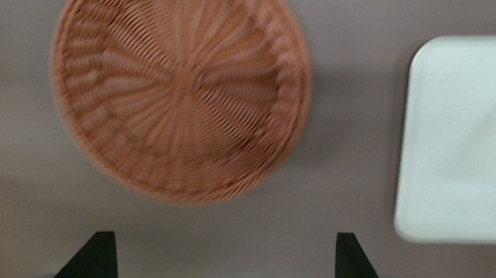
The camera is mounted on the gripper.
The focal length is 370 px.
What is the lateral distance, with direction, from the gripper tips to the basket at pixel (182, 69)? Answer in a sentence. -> Centering the tool tip on the basket at pixel (182, 69) calls for a sideways translation of 7.6 centimeters to the left.
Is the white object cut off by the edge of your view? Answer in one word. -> Yes
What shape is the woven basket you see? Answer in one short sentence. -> The woven basket is round.
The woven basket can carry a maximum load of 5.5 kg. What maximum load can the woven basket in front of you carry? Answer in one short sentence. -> The woven basket can carry a maximum load of 5.5 kg.
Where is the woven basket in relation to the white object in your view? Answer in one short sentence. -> The woven basket is to the left of the white object.
